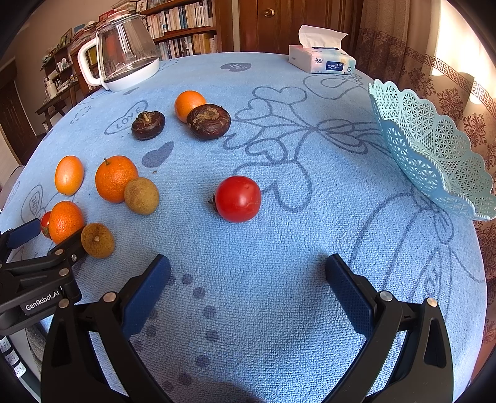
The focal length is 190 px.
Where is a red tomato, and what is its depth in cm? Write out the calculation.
Position in the image: (238, 195)
Edges: (214, 199), (261, 199)
Apparent size = 261 - 214 = 47 px
True size ≈ 2.8 cm
Distance from the camera = focal length × true size / apparent size = 190 × 2.8 / 47 = 11.3 cm
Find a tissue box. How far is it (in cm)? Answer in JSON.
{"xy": [333, 60], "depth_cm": 27.7}
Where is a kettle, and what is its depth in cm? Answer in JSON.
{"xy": [128, 59], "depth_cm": 26.4}
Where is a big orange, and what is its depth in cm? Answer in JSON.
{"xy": [116, 171], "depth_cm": 11.8}
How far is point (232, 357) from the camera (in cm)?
7.5
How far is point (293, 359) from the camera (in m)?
0.073
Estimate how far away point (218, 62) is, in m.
0.338
